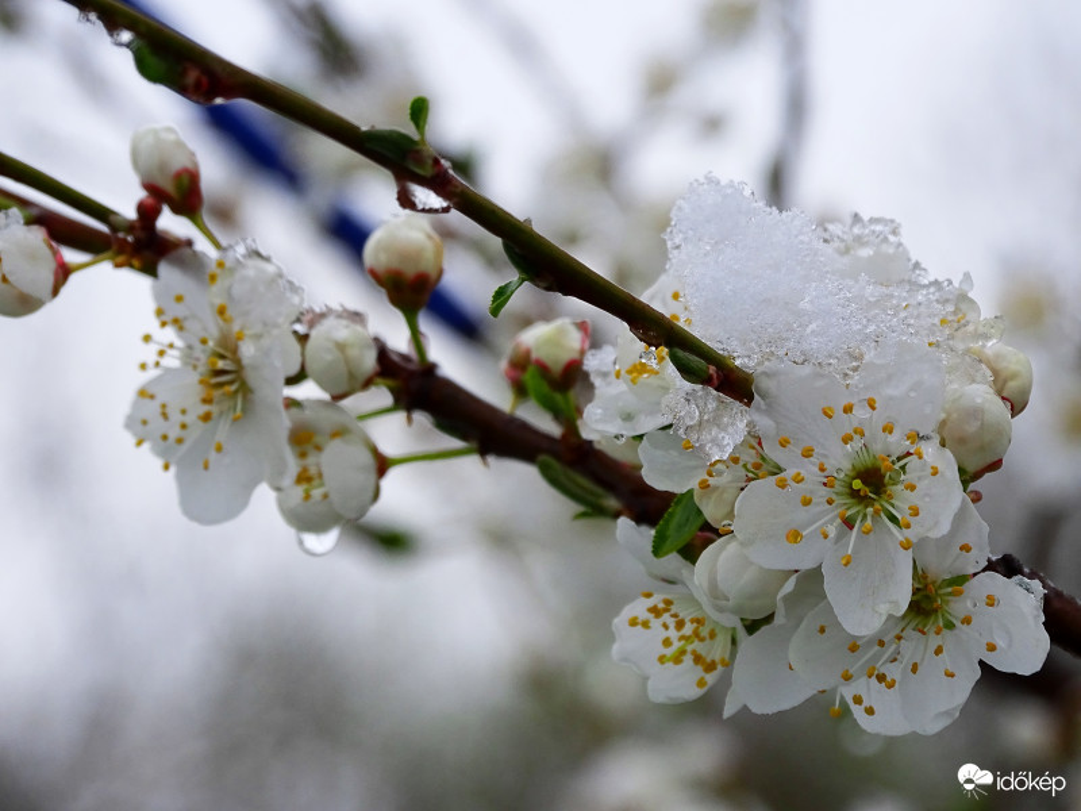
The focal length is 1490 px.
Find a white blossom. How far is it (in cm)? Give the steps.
Position in the image: (850, 479)
Opposite edges: (842, 622), (869, 360)
Apparent span = √((869 − 842)² + (622 − 360)²) = 263 px
Real span ≈ 2.2 cm
Distance from the camera = focal length × real span / apparent span = 1490 × 2.2 / 263 = 12.5 cm
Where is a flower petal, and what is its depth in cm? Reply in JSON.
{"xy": [868, 579], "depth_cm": 12.3}
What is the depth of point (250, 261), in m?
0.139
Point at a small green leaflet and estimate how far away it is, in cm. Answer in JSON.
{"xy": [677, 525], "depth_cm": 12.6}
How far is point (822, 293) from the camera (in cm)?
12.4
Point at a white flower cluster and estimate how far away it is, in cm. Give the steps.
Position in the image: (822, 475)
Opposite edges: (741, 187), (874, 730)
Apparent span = √((874 − 741)² + (730 − 187)²) = 559 px
Real span ≈ 4.8 cm
Distance from the camera = focal length × real span / apparent span = 1490 × 4.8 / 559 = 12.8 cm
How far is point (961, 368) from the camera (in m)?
0.127
